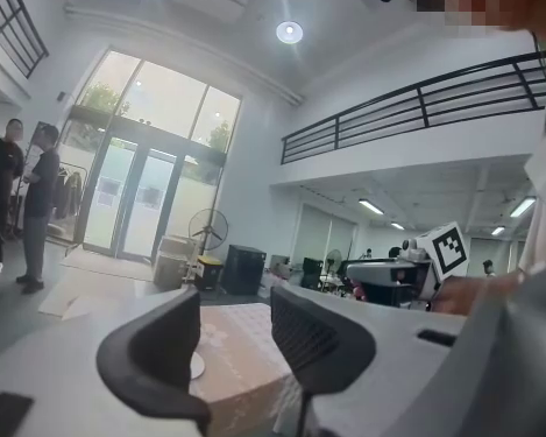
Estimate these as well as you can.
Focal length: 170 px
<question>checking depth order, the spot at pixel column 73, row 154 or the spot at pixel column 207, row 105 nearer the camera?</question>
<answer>spot at pixel column 73, row 154</answer>
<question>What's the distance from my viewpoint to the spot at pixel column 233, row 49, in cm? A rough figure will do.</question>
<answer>301</answer>
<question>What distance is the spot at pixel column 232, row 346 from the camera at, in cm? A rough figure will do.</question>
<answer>64</answer>
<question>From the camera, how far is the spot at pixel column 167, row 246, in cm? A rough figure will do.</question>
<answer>273</answer>
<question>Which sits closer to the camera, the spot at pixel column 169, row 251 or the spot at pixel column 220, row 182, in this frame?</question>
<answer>spot at pixel column 169, row 251</answer>
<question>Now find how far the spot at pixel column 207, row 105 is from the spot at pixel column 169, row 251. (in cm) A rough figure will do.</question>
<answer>338</answer>
